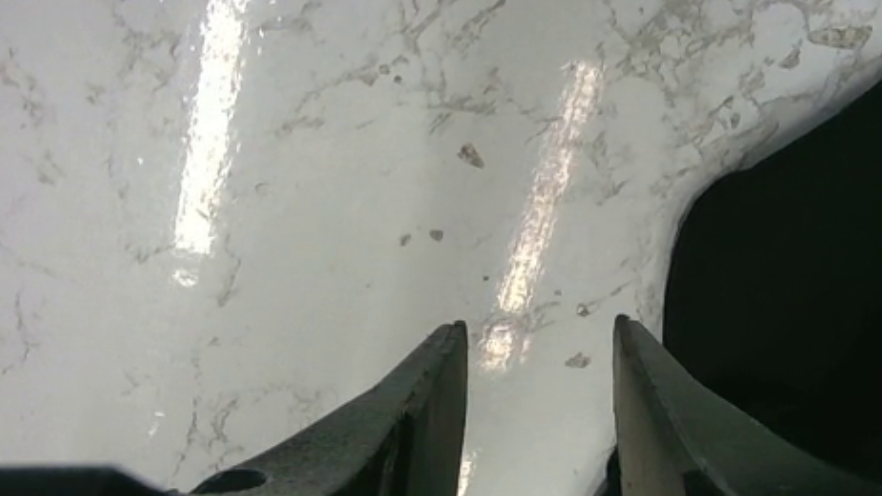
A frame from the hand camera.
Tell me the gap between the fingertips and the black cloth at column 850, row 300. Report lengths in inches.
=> approximately 8 in
